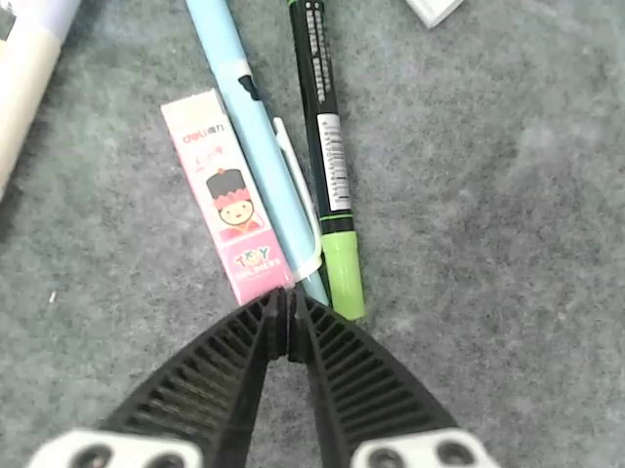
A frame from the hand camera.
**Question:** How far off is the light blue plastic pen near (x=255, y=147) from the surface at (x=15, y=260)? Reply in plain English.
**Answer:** Straight line: 76 mm.

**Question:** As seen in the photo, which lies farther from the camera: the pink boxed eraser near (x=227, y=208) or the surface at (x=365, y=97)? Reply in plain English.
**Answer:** The surface at (x=365, y=97) is the more distant one.

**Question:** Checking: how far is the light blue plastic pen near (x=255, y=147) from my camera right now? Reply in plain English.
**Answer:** 127 mm, roughly.

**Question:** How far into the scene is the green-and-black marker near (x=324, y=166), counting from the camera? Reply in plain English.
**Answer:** Approximately 128 mm.

